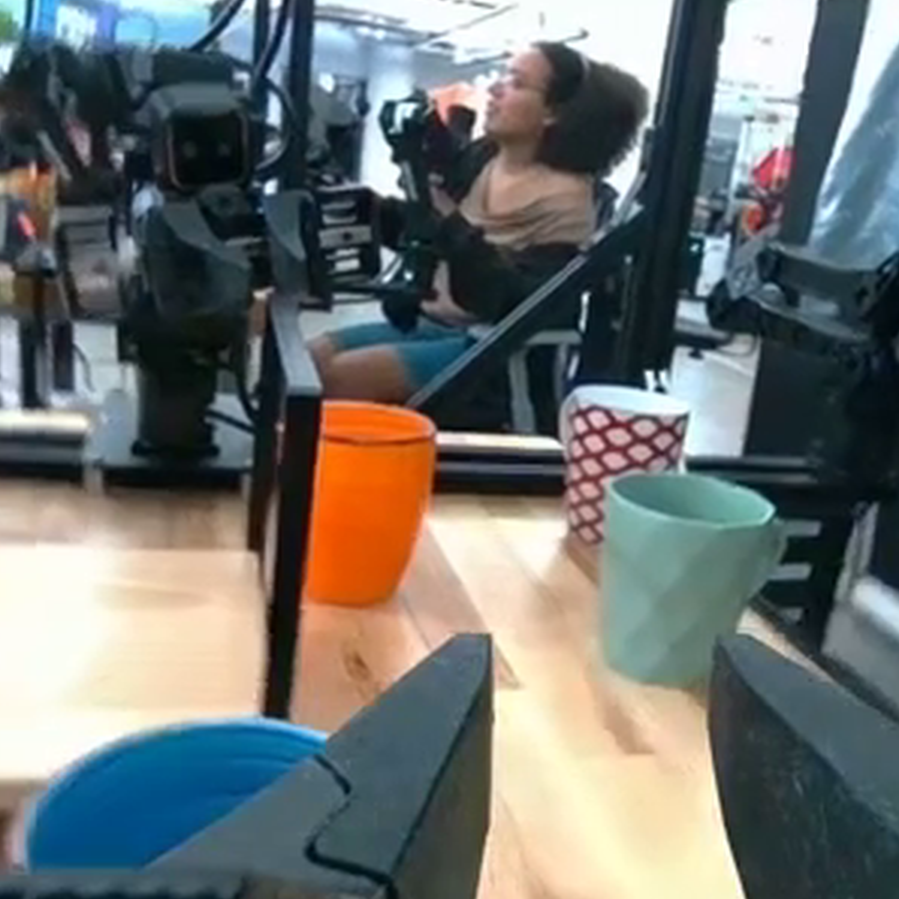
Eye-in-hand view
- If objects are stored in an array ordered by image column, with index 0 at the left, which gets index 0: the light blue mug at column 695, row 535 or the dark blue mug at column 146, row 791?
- the dark blue mug
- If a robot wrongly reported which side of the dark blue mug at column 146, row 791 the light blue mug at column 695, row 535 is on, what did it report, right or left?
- left
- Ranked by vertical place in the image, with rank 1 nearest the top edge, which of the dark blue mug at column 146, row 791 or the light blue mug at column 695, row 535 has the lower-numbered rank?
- the light blue mug
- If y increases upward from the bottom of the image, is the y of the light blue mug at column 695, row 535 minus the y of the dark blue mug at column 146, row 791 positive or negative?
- positive
